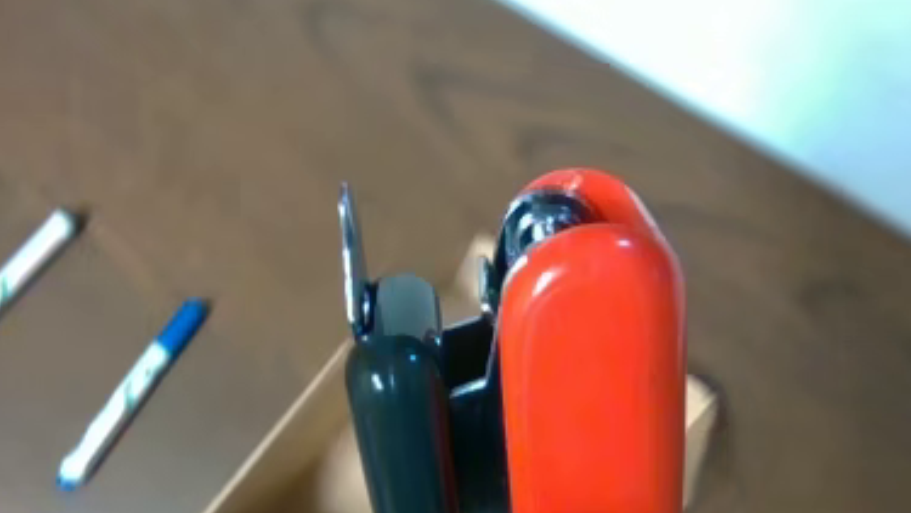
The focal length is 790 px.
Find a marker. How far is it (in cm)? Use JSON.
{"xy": [168, 346], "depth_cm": 52.7}
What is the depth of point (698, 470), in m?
0.536
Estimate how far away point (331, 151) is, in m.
0.585
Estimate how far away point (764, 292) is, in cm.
58.1
